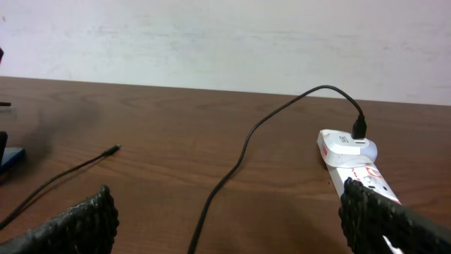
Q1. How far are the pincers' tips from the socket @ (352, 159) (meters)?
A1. 0.281 m

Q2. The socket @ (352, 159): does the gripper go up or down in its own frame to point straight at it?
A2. down

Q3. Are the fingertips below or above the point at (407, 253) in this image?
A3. above

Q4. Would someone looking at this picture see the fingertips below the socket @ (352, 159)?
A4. yes

